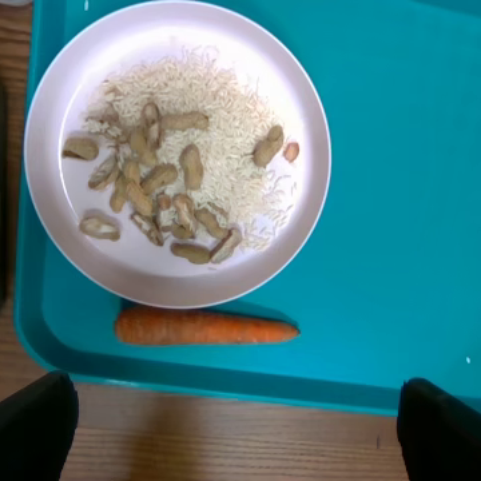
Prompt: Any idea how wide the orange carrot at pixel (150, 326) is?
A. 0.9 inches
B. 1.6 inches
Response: A. 0.9 inches

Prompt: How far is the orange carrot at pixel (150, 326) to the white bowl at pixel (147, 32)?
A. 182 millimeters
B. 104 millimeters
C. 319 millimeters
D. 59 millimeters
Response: A. 182 millimeters

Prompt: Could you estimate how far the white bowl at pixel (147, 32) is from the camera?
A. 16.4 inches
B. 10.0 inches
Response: B. 10.0 inches

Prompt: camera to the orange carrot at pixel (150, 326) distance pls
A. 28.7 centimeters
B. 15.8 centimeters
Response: A. 28.7 centimeters

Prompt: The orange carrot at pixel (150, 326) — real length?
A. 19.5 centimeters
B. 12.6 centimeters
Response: B. 12.6 centimeters

